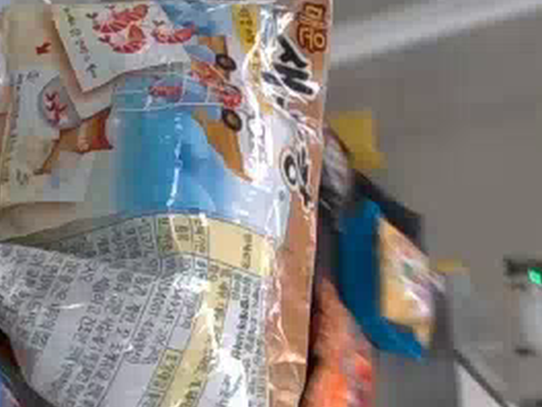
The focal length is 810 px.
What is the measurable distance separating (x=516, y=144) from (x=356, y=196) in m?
0.372

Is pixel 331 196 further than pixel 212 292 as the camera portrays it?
Yes

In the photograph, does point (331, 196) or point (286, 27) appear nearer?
point (286, 27)

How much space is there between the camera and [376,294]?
1438 mm

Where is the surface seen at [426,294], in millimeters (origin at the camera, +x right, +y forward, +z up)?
(292, 1534, -175)

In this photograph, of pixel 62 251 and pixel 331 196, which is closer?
pixel 62 251

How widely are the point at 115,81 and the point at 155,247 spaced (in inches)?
1.55

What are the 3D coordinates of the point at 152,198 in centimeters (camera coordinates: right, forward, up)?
(-2.6, 17.7, 0.1)

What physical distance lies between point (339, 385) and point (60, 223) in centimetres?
111.5

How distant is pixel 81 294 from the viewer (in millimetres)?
166

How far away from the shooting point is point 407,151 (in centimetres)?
178.0

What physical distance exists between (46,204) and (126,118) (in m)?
0.026

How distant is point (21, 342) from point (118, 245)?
2.9 cm

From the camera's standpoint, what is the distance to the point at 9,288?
6.46 inches

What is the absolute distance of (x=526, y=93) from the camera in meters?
1.613

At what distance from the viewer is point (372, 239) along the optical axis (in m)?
1.488

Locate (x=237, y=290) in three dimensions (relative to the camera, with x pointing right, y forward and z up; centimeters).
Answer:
(-0.8, 18.1, -2.0)

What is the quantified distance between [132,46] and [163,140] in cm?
2.4

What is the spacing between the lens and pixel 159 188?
178 millimetres

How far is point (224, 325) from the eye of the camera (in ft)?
0.581

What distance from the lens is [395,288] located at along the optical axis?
56.76 inches
